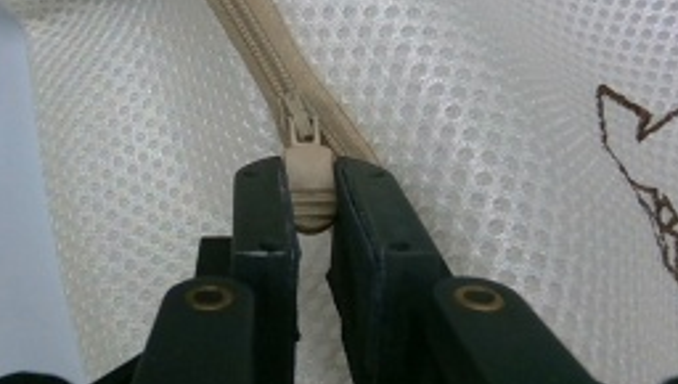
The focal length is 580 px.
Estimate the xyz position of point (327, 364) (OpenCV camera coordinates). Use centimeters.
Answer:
(-0.2, 2.8, 9.7)

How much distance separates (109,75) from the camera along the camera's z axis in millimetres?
140

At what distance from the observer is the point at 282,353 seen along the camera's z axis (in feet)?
0.25

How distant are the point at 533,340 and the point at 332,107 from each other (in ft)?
0.18

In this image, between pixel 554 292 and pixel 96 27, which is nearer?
pixel 554 292

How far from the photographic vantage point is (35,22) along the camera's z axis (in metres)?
0.15

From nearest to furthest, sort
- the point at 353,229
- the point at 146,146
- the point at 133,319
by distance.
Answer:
the point at 353,229, the point at 133,319, the point at 146,146

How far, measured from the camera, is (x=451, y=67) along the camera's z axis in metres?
0.12

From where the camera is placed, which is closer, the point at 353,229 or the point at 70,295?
the point at 353,229

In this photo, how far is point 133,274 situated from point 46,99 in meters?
0.06

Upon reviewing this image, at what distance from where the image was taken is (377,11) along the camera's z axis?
12.5 centimetres

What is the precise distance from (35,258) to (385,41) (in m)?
0.10

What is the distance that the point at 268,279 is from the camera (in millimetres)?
75

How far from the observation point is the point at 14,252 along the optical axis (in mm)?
135

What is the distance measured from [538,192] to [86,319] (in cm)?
9.1

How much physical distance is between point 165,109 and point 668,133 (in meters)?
0.12

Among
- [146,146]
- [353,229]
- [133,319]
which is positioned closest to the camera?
[353,229]

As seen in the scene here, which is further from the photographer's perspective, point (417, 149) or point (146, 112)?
point (146, 112)

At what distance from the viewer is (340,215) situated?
0.09m

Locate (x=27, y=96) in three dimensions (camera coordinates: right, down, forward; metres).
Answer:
(-0.085, -0.026, 0.147)

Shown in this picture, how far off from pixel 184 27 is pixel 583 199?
95mm

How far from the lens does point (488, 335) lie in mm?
65

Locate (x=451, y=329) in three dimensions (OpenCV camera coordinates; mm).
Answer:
(12, 15, 66)
